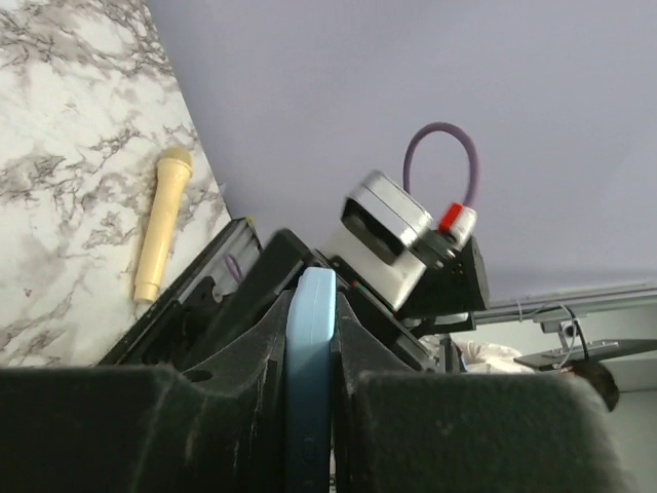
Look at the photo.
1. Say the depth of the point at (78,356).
416 mm
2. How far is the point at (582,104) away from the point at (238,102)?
566 mm
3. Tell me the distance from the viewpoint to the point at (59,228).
416 mm
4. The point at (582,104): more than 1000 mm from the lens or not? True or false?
false
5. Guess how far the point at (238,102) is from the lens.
714 mm
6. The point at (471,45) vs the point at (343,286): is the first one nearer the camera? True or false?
false
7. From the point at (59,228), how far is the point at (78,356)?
136 mm
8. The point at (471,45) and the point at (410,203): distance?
518 mm
